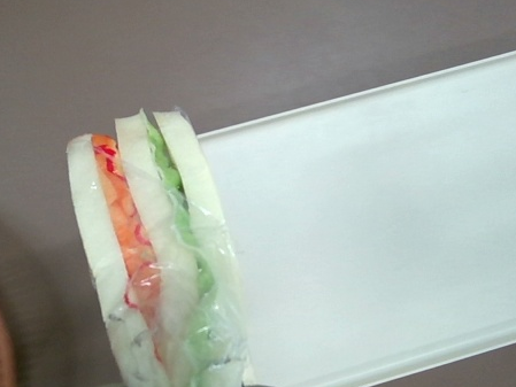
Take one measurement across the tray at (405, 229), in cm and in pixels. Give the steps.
Actual span ≈ 27.0 cm
Opposite edges: (378, 88), (451, 362)
Apparent span = sqrt((451 - 378)^2 + (362 - 88)^2) = 284 px
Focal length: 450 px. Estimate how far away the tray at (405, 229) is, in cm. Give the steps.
Depth = focal length * actual span / apparent span = 450 * 27.0 / 284 = 42.8 cm
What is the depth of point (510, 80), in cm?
41.4
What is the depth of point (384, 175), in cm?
41.2
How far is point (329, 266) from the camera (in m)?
0.414
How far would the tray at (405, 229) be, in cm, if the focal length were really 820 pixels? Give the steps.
Depth = focal length * actual span / apparent span = 820 * 27.0 / 284 = 78.0 cm
